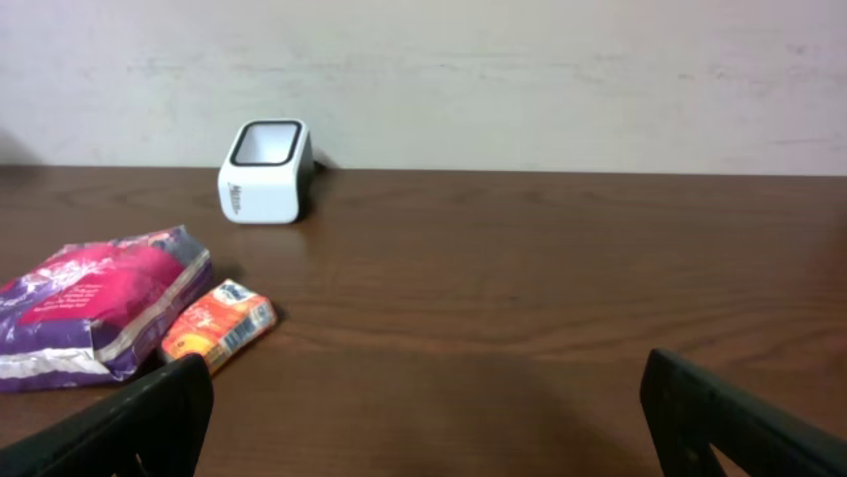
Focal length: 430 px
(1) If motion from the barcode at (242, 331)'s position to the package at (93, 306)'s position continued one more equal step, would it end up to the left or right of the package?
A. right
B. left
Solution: B.
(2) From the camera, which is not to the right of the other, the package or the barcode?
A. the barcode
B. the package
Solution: B.
